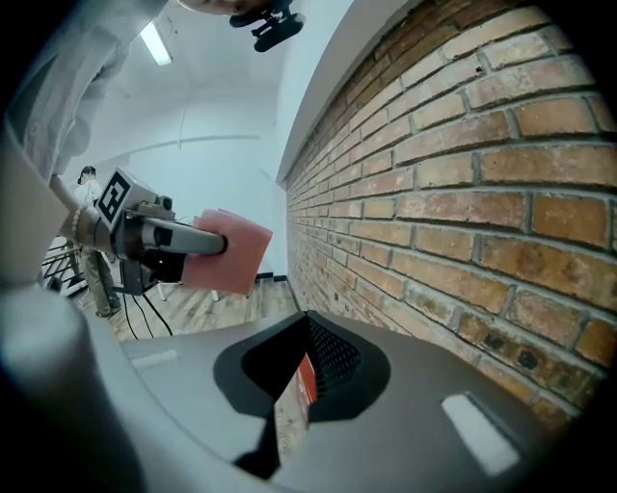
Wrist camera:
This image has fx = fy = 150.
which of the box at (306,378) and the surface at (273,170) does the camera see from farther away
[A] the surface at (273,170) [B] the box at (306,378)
[A]
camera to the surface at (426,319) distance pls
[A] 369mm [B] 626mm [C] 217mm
[C]
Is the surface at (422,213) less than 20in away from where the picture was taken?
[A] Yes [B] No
[A]
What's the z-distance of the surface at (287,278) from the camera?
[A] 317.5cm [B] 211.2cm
[B]
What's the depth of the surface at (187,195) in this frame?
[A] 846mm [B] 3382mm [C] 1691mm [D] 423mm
[C]
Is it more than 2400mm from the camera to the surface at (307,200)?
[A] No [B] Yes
[A]
